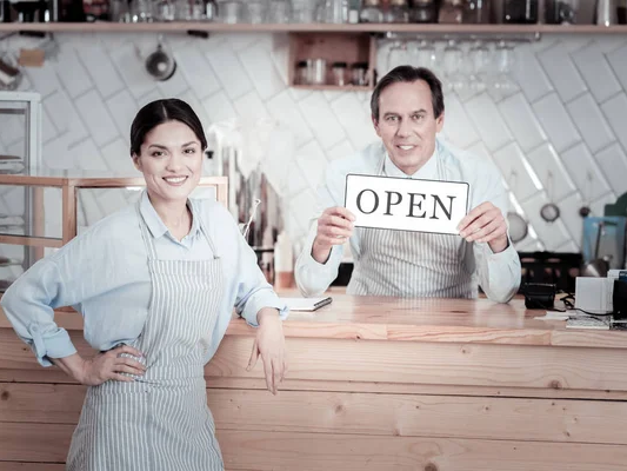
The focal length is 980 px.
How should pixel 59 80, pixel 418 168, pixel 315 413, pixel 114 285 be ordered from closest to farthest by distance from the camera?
pixel 114 285
pixel 315 413
pixel 418 168
pixel 59 80

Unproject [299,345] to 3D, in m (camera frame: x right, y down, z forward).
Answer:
(-0.04, 0.29, 2.56)

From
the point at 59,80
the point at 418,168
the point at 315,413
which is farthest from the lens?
the point at 59,80

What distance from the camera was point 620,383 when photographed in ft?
8.17

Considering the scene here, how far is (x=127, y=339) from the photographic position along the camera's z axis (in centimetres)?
222

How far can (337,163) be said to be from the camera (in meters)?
3.17

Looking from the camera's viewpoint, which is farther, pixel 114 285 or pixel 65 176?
pixel 65 176

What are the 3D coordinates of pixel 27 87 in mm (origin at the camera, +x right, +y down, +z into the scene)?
(-1561, -806, 5347)

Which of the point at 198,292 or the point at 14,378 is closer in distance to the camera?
the point at 198,292

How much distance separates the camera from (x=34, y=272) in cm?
215

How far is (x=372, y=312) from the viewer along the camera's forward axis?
269cm

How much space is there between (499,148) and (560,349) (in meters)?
2.58

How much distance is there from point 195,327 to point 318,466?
601 millimetres

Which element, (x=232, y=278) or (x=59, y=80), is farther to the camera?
(x=59, y=80)

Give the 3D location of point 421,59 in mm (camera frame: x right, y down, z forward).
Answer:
(532, -864, 4813)

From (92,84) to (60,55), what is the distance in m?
0.24

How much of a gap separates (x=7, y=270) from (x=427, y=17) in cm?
253

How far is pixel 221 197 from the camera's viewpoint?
9.62 ft

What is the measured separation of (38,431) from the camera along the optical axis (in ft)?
8.74

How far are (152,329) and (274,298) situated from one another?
34 cm

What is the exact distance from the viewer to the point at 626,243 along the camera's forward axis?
183 inches

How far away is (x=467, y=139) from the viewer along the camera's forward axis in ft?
16.3

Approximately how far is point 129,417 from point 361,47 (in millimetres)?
3144
